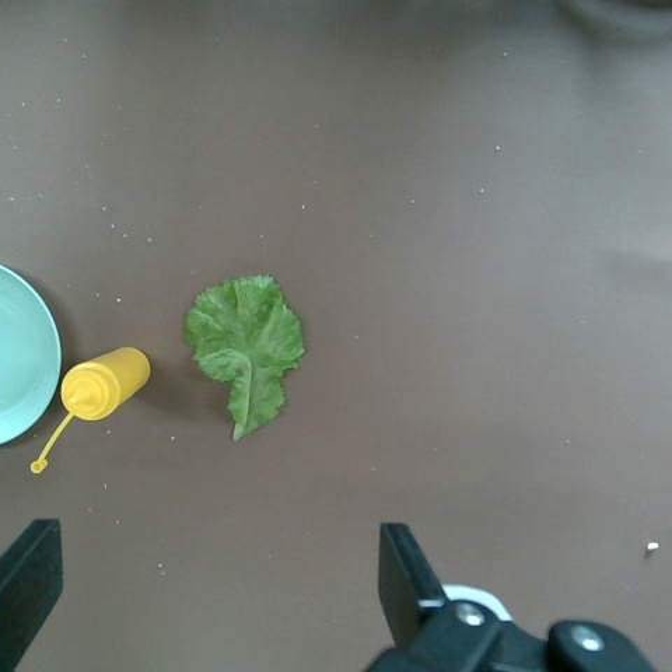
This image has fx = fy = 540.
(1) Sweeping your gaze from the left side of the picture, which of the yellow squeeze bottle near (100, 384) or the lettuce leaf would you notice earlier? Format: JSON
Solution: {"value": "the yellow squeeze bottle"}
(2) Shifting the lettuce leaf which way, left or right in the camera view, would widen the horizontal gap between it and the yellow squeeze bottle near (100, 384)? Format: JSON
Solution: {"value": "right"}
